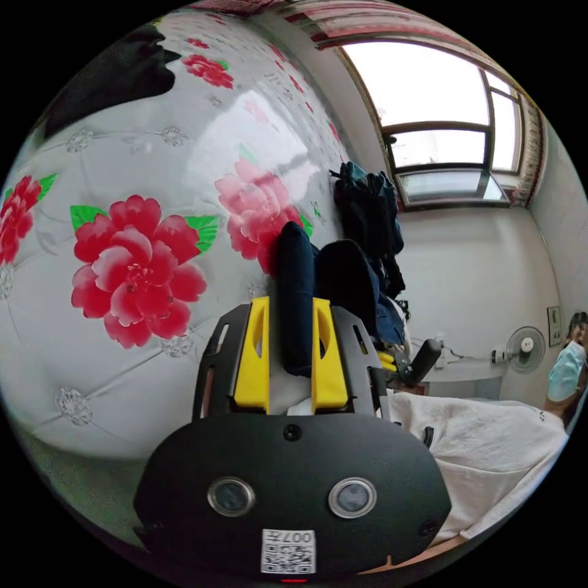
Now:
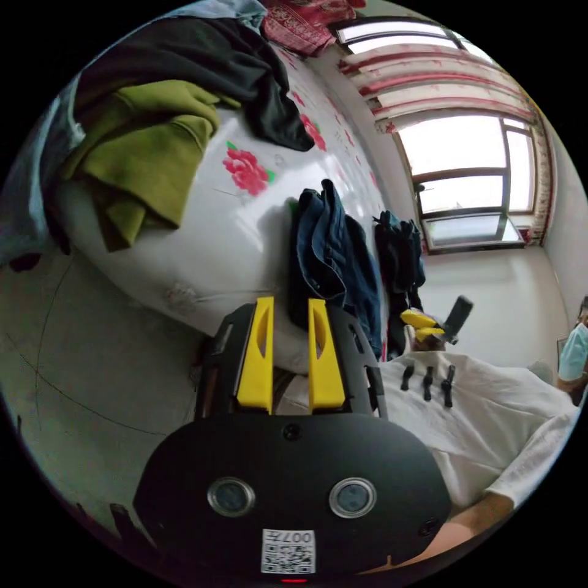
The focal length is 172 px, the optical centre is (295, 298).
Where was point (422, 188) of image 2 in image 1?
[394, 141]
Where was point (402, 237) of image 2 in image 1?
[370, 195]
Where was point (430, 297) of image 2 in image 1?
[406, 257]
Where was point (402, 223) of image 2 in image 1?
[369, 177]
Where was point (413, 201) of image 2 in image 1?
[384, 155]
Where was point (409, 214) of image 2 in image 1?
[379, 167]
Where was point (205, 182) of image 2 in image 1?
out of view
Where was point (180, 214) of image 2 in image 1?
out of view
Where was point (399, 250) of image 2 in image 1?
[367, 211]
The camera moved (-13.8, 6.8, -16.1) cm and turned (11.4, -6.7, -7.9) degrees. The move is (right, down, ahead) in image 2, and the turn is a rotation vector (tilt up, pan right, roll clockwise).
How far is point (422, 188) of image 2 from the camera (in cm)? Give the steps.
Match in image 1: (394, 141)
Lens distortion: too large to triangulate
Depth by eye ≈ 142.5 cm
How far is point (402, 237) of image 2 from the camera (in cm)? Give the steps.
Match in image 1: (370, 195)
Lens distortion: too large to triangulate
Depth by eye ≈ 69.0 cm
